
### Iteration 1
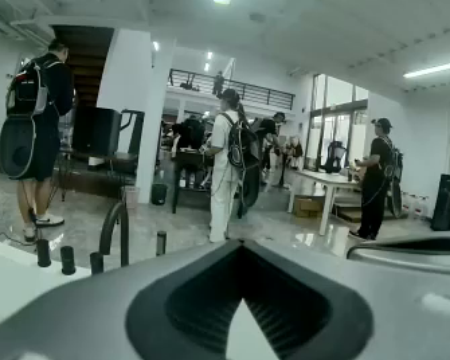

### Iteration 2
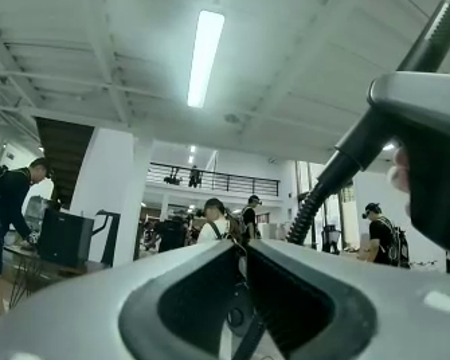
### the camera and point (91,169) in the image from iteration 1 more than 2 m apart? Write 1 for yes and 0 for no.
1

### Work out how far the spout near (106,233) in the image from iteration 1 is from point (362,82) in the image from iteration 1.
About 4.49 m apart.

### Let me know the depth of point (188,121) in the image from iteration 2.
Roughly 3.05 m from the viewpoint.

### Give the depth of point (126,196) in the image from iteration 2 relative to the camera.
It's 2.69 m away.

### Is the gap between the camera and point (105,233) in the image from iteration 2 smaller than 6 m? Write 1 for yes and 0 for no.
1

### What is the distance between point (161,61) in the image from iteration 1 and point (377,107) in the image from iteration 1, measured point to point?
5.16 m or so.

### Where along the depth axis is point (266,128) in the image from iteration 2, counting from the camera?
Close to 3.03 m.

